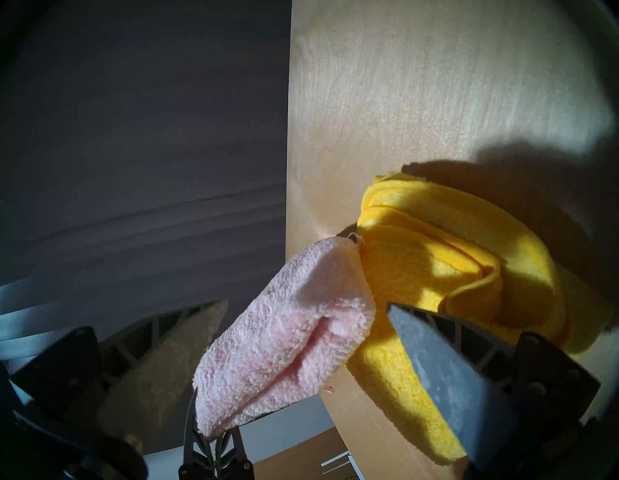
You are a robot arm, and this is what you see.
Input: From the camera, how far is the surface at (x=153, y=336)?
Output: 69 millimetres
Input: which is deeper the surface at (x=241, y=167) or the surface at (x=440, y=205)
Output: the surface at (x=241, y=167)
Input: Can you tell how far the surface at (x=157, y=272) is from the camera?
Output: 1031 millimetres
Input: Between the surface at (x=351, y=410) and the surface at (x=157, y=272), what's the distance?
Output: 1015 millimetres
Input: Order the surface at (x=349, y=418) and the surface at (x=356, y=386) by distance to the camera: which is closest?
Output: the surface at (x=356, y=386)
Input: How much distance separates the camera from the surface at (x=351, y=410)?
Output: 380 millimetres
